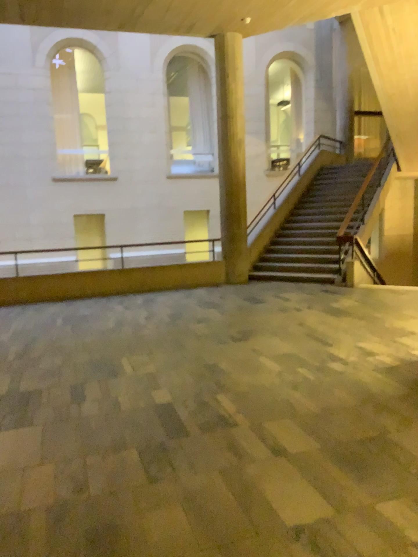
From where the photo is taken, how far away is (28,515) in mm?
2377

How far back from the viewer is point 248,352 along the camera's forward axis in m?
4.89

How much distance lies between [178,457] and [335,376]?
1.83m

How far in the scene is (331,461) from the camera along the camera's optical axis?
9.12 ft

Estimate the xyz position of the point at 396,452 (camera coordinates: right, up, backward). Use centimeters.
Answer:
(115, -110, -285)

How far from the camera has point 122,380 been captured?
4.21m

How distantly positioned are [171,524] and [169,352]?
2685 mm

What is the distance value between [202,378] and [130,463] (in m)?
1.44

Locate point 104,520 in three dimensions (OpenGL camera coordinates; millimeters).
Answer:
(-519, -1242, -2336)

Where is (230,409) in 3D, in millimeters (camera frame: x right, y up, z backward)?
(173, -1045, -3559)

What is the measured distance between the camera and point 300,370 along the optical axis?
435cm

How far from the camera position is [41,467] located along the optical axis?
282 centimetres

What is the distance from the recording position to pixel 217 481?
2.62 metres

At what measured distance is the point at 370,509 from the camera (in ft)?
7.68

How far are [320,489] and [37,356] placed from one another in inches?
131

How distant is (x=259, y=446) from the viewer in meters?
2.99
